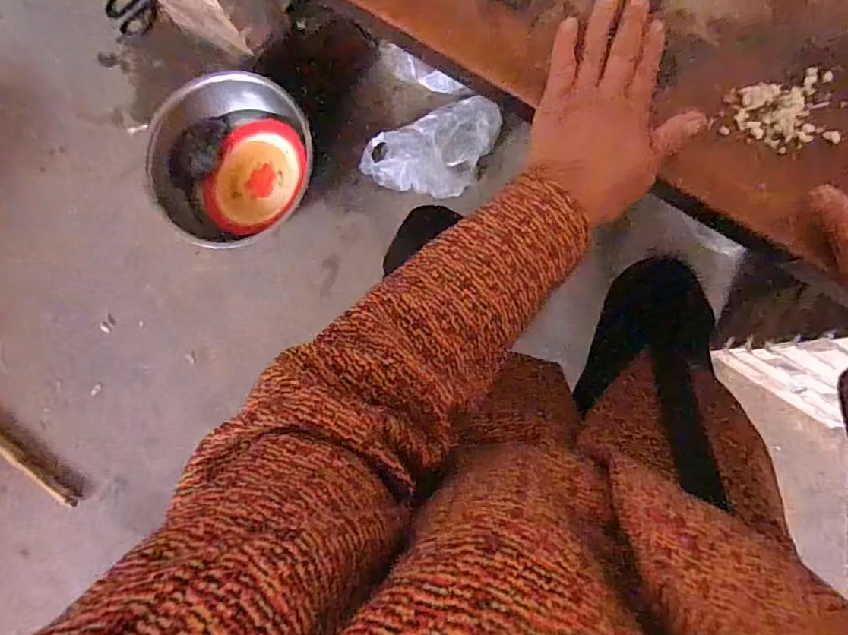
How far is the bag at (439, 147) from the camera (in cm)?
99.5
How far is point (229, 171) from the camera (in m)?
0.978
